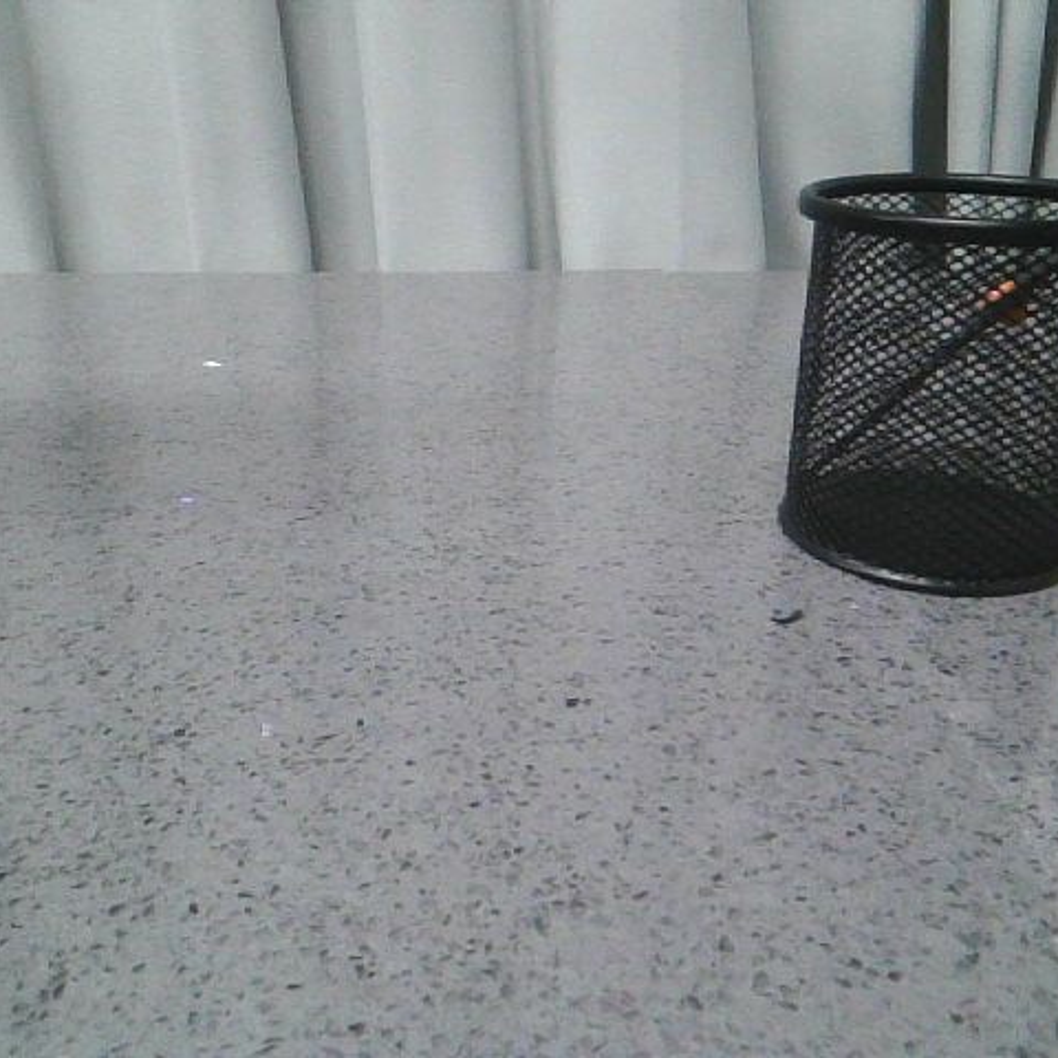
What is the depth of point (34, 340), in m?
0.690
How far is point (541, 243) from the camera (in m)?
0.722
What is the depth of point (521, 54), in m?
0.683
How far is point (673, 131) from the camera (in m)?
0.634
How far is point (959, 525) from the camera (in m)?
0.280
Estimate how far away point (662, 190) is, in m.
0.650
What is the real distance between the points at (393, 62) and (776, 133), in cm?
24.8
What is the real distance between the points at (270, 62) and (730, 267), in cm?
29.9
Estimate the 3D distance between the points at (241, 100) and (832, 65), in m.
0.357
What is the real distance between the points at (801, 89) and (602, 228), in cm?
15.5
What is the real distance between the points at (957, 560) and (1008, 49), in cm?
49.0
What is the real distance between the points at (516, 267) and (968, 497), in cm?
45.1
